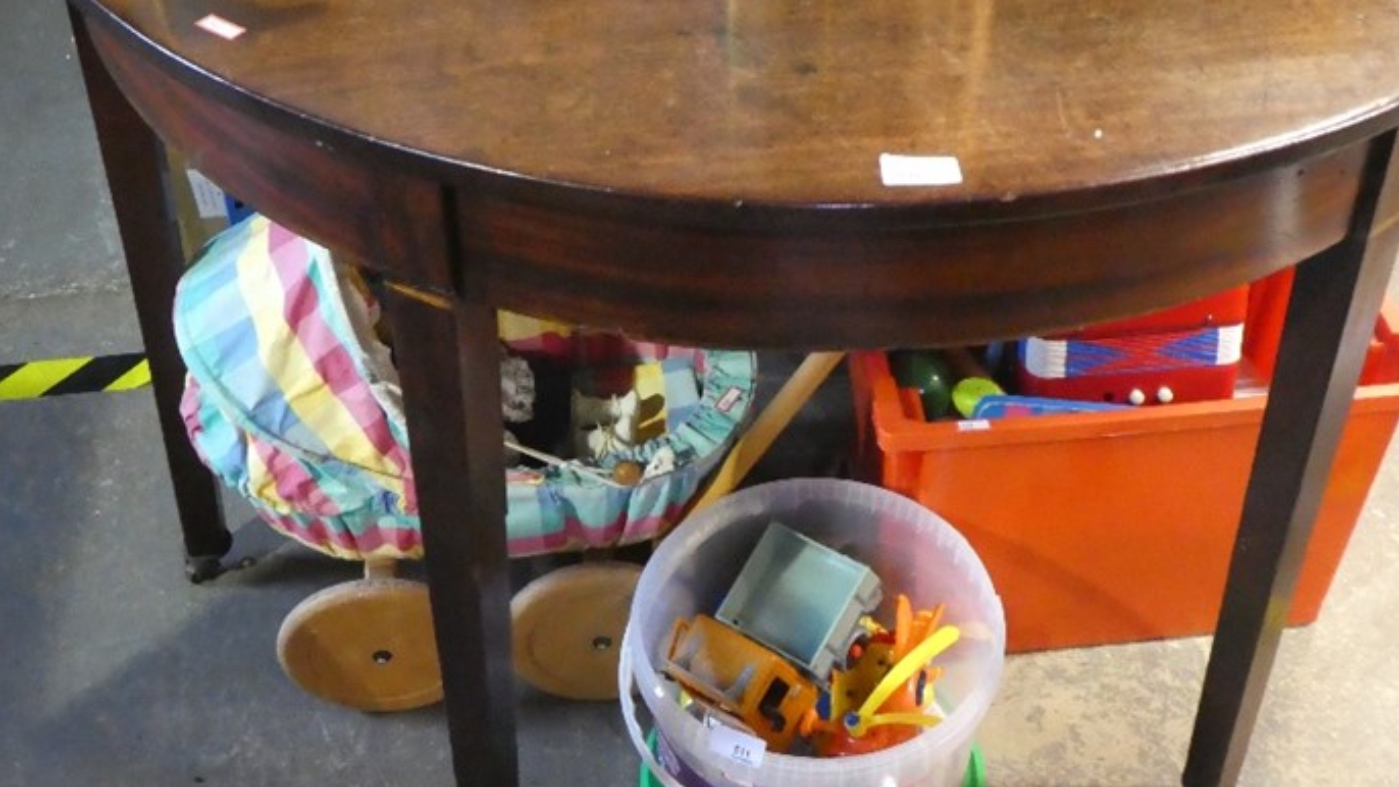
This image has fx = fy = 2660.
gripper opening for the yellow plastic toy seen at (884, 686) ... 8 cm
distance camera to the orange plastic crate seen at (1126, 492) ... 203 cm
